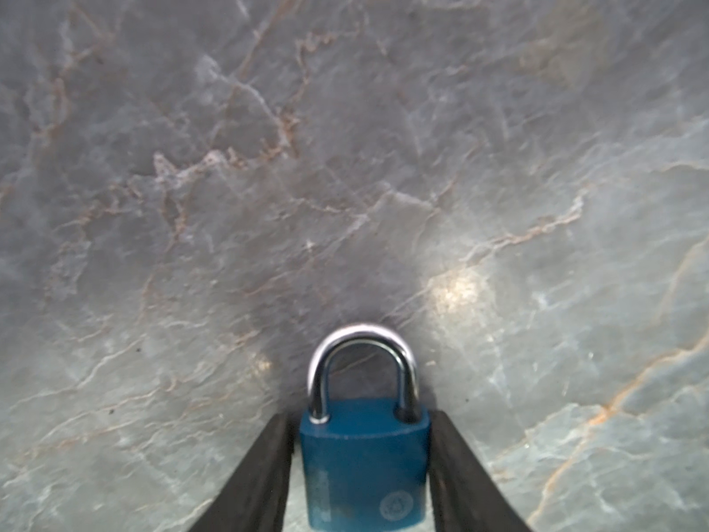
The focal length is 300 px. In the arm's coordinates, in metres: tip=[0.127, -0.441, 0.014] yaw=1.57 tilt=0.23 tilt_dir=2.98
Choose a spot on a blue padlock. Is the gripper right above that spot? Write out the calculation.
Blue padlock: at (364, 438)
Going straight down, the gripper lands at: (350, 434)
Gap right in the picture ≈ 0.003 m
Gap up in the picture ≈ 0.009 m
Picture right, in the arm's axes = (cos(yaw), sin(yaw)) = (cos(1.57), sin(1.57)) = (0.001, 1.000)
Picture up, in the arm's axes = (-sin(yaw), cos(yaw)) = (-1.000, 0.001)
Move = gap right × picture right + gap up × picture up = 0.003 × (0.001, 1.000) + 0.009 × (-1.000, 0.001) = (-0.009, 0.003) m
Goal = tip + move = (0.127, -0.441) + (-0.009, 0.003) = (0.118, -0.438) m
Distance to move = √((-0.009)² + 0.003²) = 0.009 m
Lined up (within 0.02 m)? 0.009 < 0.02, so yes
